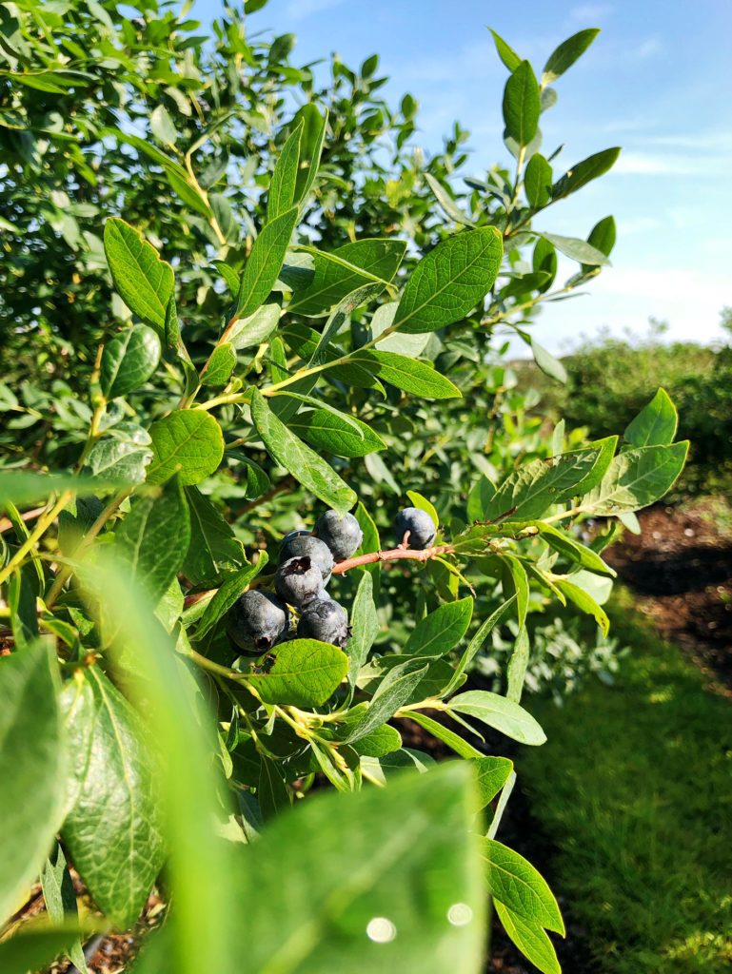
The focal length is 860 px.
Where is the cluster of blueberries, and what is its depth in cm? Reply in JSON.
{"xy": [310, 583], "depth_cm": 21.1}
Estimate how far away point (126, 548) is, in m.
0.140
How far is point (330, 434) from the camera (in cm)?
21.5
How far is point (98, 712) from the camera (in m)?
0.138
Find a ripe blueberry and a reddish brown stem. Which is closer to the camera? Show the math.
Ripe blueberry: at (257, 621), depth ≈ 20.1 cm
Reddish brown stem: at (357, 564), depth ≈ 23.8 cm
Depths: 20.1 < 23.8
Closer: ripe blueberry
